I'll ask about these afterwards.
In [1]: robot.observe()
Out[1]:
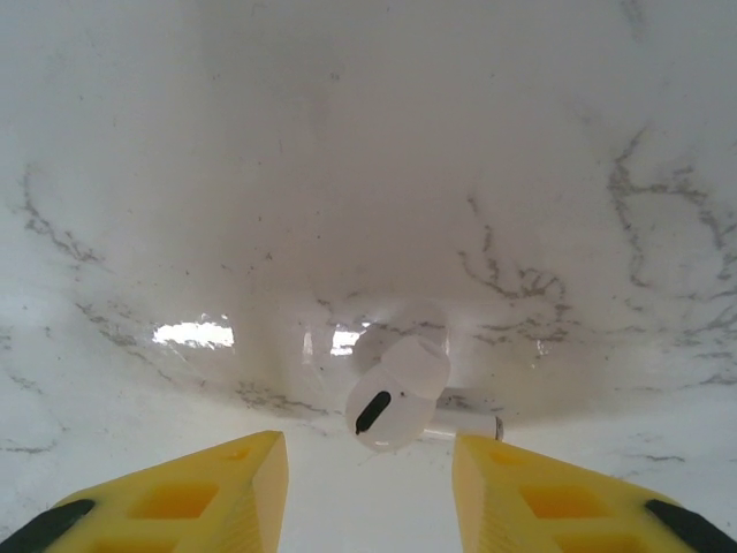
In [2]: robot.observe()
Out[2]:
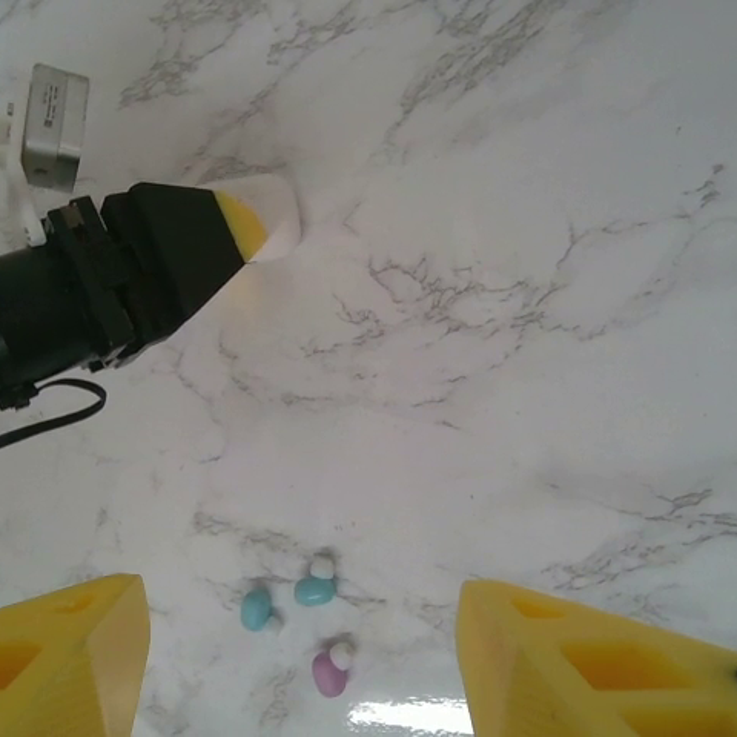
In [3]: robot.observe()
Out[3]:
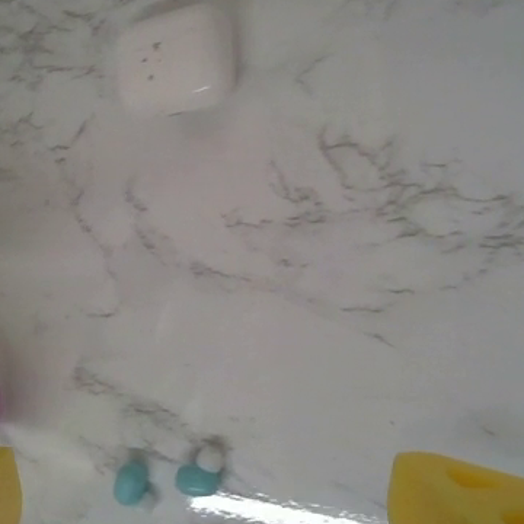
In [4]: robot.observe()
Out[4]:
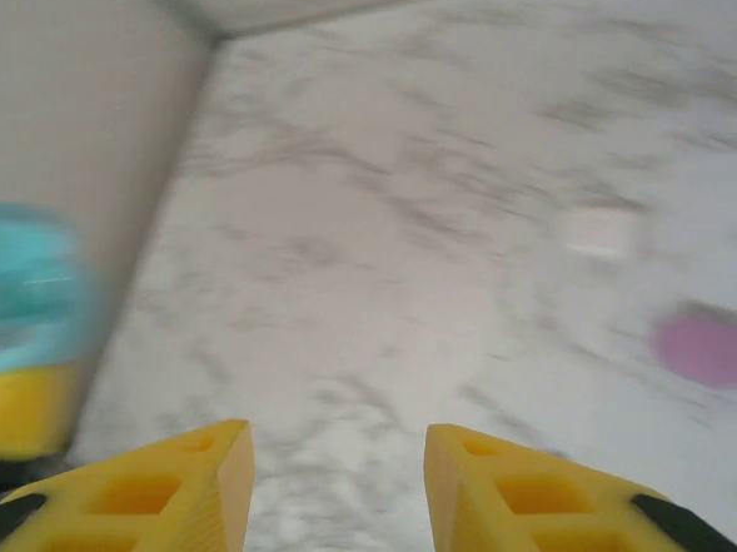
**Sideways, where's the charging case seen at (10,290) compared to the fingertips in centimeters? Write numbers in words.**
left: twelve centimetres

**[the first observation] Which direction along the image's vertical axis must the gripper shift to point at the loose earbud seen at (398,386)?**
up

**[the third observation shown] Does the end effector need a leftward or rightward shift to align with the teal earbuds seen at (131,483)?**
left

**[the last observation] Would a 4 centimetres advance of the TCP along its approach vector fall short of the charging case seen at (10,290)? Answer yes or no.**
yes

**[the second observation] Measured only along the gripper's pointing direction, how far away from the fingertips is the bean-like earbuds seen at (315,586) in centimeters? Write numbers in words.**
sixteen centimetres

